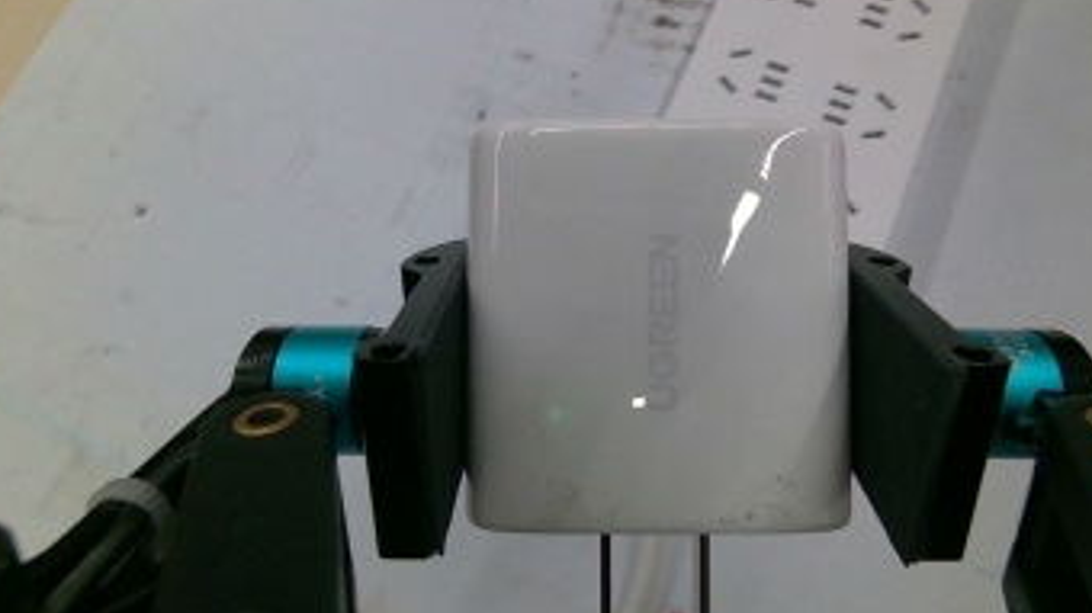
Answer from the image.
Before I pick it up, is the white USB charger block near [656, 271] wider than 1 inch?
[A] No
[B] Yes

B

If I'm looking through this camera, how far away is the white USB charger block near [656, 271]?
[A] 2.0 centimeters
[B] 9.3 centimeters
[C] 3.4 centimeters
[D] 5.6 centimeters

B

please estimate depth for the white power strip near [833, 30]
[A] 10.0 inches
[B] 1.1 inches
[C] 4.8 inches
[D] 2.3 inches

A

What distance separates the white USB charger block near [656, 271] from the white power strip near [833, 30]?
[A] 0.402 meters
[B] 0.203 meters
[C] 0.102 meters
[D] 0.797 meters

B

